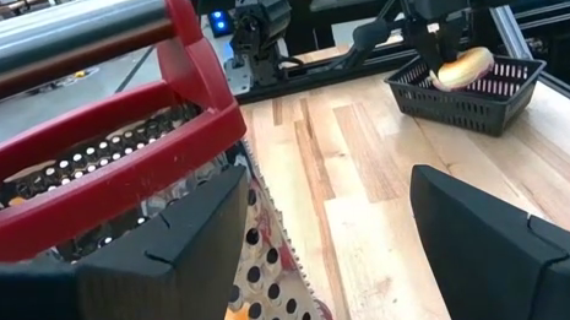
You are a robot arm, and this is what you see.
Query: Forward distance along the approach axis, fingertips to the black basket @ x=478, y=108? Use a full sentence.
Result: The gripper's remaining advance to be level with the black basket @ x=478, y=108 is 30.9 cm.
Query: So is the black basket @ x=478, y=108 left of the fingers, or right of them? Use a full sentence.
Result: Relative to the gripper, the black basket @ x=478, y=108 is on the right.
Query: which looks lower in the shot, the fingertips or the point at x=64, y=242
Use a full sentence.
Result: In the shot, the point at x=64, y=242 appears lower than the fingertips.
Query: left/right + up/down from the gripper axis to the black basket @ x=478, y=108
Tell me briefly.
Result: It's 18.8 cm right and 8.9 cm down.
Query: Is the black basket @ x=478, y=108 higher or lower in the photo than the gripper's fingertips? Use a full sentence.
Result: In the photo, the black basket @ x=478, y=108 appears higher than the gripper's fingertips.
